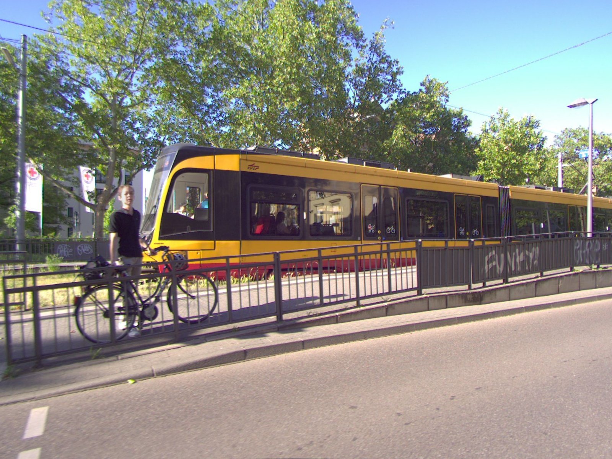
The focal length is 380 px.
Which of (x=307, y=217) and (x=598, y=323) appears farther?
(x=307, y=217)

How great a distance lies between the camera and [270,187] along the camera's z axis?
936cm

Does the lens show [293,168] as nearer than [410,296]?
No

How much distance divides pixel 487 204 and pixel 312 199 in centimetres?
668

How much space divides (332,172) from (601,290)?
7148 mm

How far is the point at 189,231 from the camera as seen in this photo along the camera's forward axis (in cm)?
836

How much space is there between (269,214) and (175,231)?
238 centimetres

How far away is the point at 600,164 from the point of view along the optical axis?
169ft

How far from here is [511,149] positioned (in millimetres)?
28456

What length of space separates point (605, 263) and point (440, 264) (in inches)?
264

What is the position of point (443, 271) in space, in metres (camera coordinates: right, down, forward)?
(2.57, 0.76, 7.16)

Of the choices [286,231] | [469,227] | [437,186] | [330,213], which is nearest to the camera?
[286,231]

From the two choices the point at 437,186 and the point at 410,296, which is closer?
the point at 410,296

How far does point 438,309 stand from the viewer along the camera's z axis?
662 cm

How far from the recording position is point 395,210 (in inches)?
460

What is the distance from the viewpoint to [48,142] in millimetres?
22097

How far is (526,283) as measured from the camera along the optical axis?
8.38 meters

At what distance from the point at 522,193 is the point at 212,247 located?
13.0 metres

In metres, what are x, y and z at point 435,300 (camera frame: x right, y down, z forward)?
(2.33, 1.23, 6.85)

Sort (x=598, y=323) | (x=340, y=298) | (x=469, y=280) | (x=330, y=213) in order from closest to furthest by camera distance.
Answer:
(x=340, y=298) < (x=598, y=323) < (x=469, y=280) < (x=330, y=213)

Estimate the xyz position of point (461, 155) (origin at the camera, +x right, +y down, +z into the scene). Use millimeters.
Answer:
(16591, -7568, 40767)

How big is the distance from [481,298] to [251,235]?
17.0 feet

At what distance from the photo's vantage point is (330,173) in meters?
10.4
